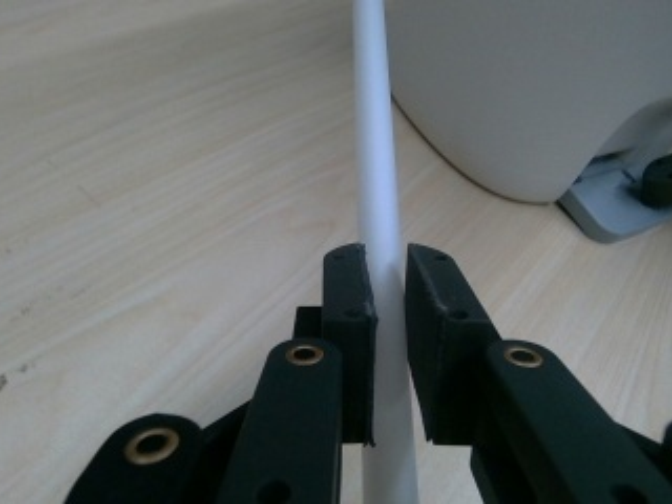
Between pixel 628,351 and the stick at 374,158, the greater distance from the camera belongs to pixel 628,351.
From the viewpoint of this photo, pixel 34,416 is 16 cm away.
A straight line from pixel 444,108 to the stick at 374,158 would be 15 cm long.
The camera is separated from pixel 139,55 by 30 cm.
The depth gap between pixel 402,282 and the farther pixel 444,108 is 16 cm.
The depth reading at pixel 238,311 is 20 cm.
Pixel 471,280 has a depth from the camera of 22 cm.
